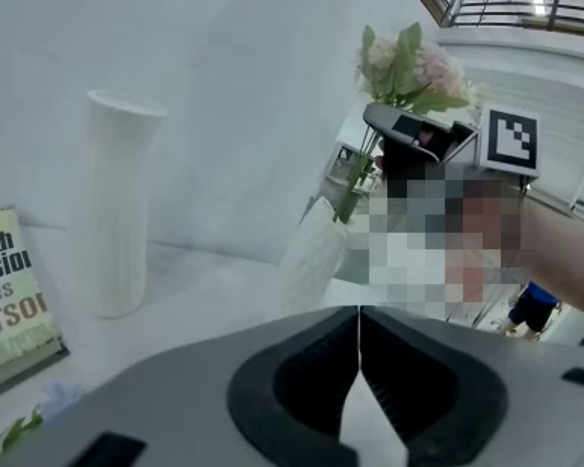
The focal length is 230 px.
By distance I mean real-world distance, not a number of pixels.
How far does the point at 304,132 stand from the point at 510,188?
342 millimetres

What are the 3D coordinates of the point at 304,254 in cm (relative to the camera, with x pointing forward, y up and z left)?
(28.0, -2.6, -1.5)

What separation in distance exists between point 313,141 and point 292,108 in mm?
78

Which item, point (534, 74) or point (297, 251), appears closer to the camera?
point (297, 251)

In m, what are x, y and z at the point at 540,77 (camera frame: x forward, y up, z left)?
(0.882, 1.274, -2.049)

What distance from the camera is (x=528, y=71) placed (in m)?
0.953

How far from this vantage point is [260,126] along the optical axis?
1.181 ft

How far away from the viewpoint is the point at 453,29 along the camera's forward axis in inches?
58.73

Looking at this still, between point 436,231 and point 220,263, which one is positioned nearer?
point 436,231

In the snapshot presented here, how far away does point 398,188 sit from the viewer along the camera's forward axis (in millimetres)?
245

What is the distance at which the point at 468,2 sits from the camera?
144.3cm

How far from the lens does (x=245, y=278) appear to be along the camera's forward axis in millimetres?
425

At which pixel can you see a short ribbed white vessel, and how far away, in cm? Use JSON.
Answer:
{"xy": [298, 256], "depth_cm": 28.6}

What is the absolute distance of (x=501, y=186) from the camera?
15.8 centimetres

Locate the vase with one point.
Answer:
(118,203)

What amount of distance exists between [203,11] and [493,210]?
445 mm

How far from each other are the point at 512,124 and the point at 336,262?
24.0cm

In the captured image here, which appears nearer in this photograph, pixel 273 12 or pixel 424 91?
pixel 424 91

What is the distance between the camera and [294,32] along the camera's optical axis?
282 mm
